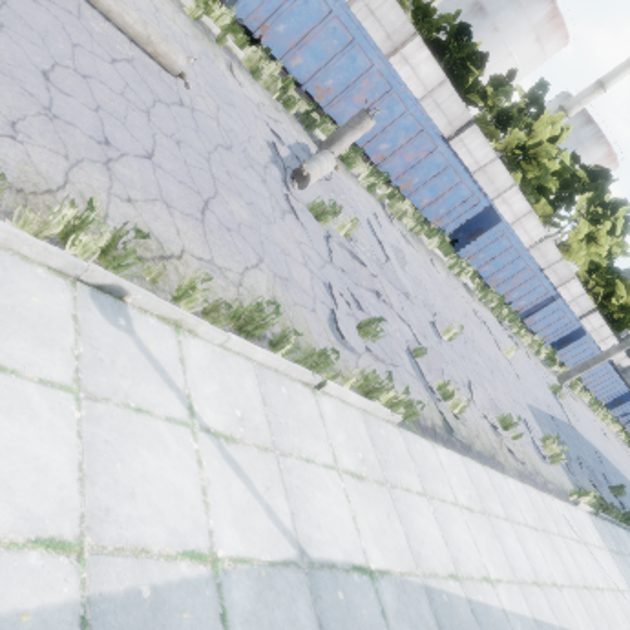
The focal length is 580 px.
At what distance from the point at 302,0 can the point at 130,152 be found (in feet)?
32.3

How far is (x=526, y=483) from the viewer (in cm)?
1198

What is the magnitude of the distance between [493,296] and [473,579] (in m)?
18.1

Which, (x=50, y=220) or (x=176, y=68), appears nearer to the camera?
(x=50, y=220)

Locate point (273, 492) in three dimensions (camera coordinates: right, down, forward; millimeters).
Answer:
(-346, 1464, 4854)

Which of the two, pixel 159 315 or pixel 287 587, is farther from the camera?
pixel 159 315

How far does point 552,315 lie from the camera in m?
29.2

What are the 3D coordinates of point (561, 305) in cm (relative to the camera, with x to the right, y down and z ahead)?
(1212, -46, 2864)

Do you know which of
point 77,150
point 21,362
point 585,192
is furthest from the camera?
point 585,192

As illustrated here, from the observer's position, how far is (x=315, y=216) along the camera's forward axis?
10291 millimetres

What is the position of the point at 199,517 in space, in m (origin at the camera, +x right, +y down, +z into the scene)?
(-0.79, 1.39, 4.02)

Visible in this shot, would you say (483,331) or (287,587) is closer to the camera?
(287,587)

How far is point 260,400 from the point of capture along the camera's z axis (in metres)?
5.50

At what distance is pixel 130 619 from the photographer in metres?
3.18

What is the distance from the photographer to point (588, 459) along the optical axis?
851 inches

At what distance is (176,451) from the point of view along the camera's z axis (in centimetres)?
420

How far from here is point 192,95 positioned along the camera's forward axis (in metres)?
8.88

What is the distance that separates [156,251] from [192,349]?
1093mm

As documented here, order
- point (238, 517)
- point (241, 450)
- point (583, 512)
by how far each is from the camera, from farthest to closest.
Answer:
1. point (583, 512)
2. point (241, 450)
3. point (238, 517)

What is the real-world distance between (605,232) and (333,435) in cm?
4113

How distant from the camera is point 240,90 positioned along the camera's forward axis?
11.3 meters

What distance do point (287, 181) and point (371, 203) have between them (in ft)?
19.3

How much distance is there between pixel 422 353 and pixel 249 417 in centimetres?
587
